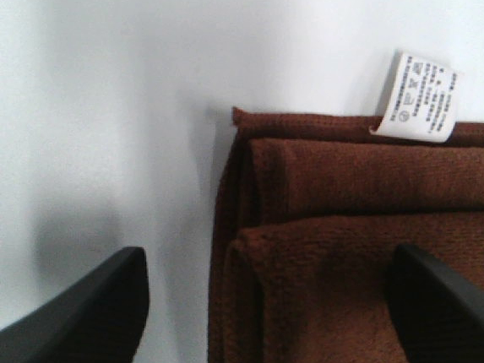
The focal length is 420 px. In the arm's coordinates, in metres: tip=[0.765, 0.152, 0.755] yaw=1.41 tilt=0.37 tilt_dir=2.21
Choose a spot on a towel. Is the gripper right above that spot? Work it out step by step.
Towel: pixel (372, 260)
Where the gripper would land: (268, 275)
Error right in the picture ≈ 0.027 m
Error up in the picture ≈ 0.005 m
Picture right, in the arm's axes = (cos(yaw), sin(yaw)) = (cos(1.41), sin(1.41)) = (0.160, 0.987)
Picture up, in the arm's axes = (-sin(yaw), cos(yaw)) = (-0.987, 0.160)
Move = error right × picture right + error up × picture up = 0.027 × (0.160, 0.987) + 0.005 × (-0.987, 0.160) = (-0.001, 0.027) m
Target = tip + move = (0.765, 0.152) + (-0.001, 0.027) = (0.764, 0.179) m
Length of the move = √((-0.001)² + 0.027²) = 0.027 m
Lined up (within 0.02 m)? 0.027 ≥ 0.02, so no
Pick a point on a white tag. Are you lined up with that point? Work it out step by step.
White tag: pixel (416, 96)
Where the gripper would land: (268, 275)
Error right in the picture ≈ 0.058 m
Error up in the picture ≈ 0.054 m
Picture right, in the arm's axes = (cos(yaw), sin(yaw)) = (cos(1.41), sin(1.41)) = (0.160, 0.987)
Picture up, in the arm's axes = (-sin(yaw), cos(yaw)) = (-0.987, 0.160)
Move = error right × picture right + error up × picture up = 0.058 × (0.160, 0.987) + 0.054 × (-0.987, 0.160) = (-0.044, 0.066) m
Target = tip + move = (0.765, 0.152) + (-0.044, 0.066) = (0.721, 0.218) m
Length of the move = √((-0.044)² + 0.066²) = 0.079 m
Lined up (within 0.02 m)? 0.079 ≥ 0.02, so no
